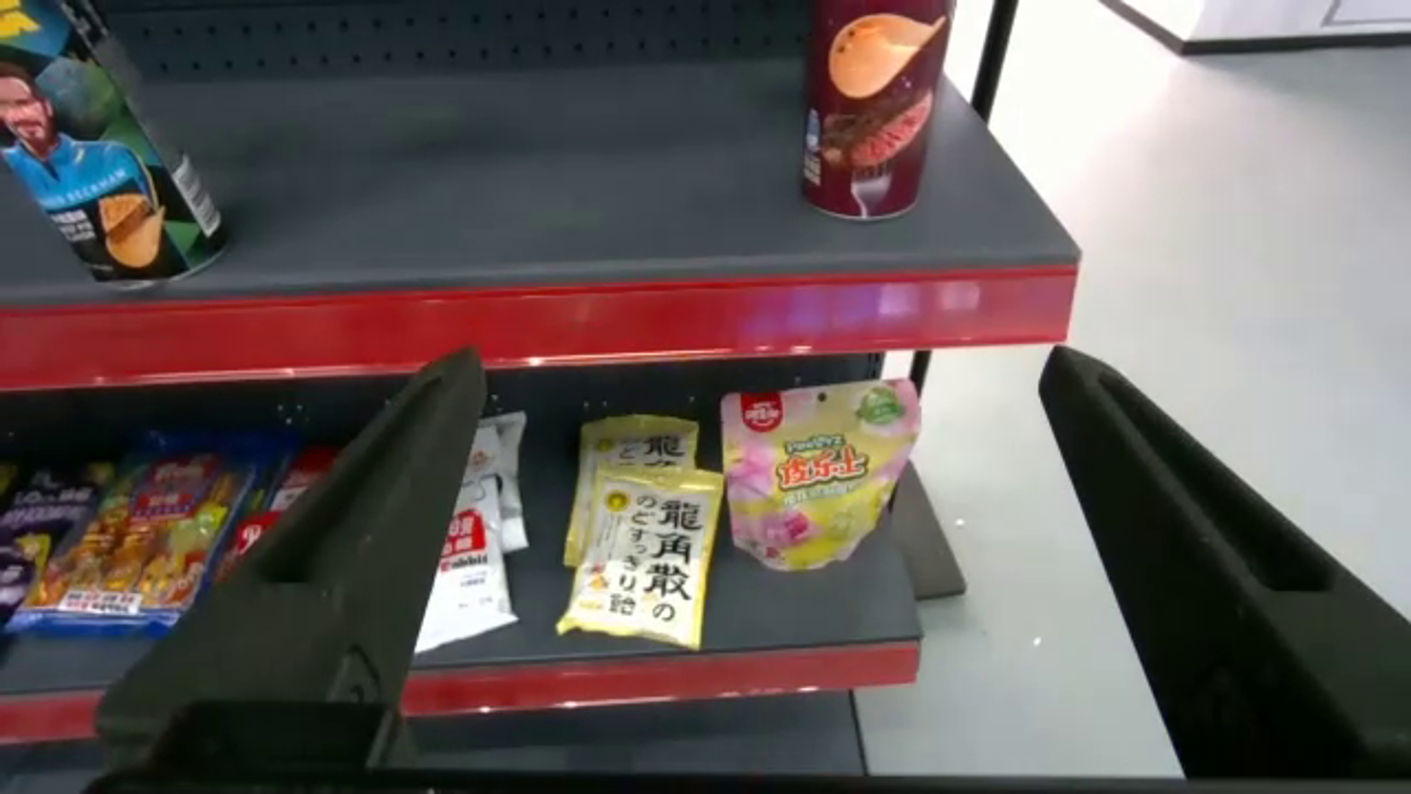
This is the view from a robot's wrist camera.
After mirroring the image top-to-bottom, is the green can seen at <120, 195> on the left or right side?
Left
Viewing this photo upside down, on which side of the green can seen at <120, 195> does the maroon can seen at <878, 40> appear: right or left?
Left
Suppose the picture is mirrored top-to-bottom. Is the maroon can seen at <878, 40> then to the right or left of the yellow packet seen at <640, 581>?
Right
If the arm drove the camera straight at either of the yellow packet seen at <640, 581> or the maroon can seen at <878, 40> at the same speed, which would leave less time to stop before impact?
The maroon can
